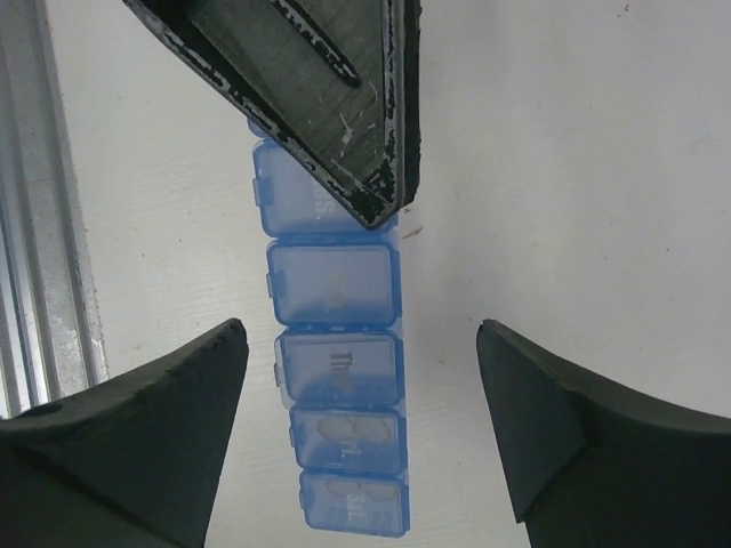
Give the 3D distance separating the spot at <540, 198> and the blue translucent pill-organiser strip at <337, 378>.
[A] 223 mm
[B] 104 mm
[A]
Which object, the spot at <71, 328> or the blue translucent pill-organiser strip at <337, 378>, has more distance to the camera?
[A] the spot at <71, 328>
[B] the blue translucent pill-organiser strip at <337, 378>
[A]
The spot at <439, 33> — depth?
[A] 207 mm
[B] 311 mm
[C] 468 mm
[B]
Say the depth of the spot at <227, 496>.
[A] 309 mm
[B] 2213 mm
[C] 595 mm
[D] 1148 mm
[A]
